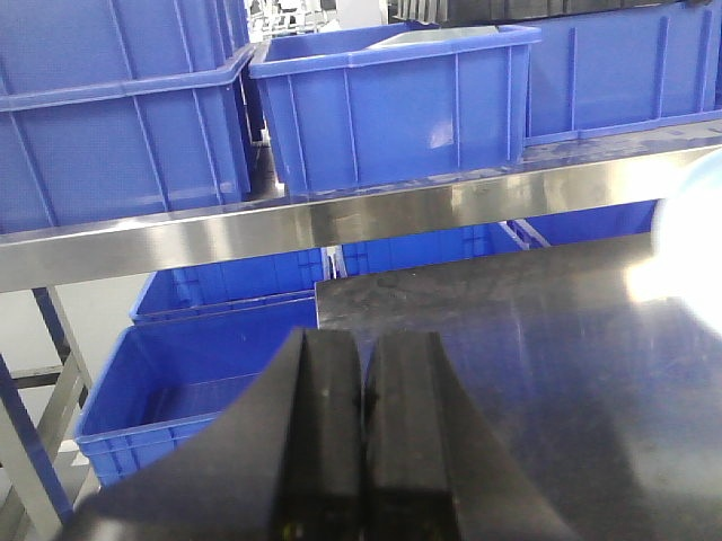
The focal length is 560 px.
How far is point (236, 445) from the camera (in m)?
0.076
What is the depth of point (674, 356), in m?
0.478
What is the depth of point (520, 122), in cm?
70.0
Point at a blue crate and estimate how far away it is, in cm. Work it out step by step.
Location: (119, 149)
Endpoints: (119, 82), (136, 215)
Apparent size = √((136 − 119)² + (215 − 82)²) = 134 px
True size ≈ 15.8 cm
Distance = focal length × true size ÷ apparent size = 560 × 15.8 ÷ 134 = 66.0 cm
